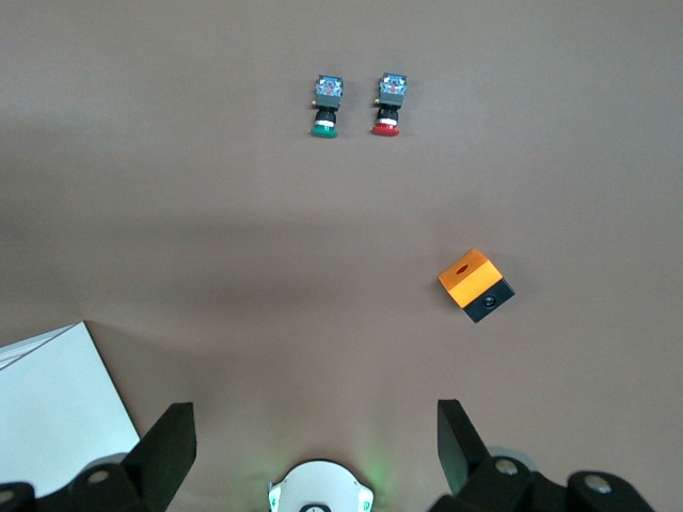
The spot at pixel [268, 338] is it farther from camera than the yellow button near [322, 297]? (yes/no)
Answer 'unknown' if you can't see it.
unknown

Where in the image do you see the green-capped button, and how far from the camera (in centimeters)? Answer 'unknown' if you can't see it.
[324, 106], 57.3 cm

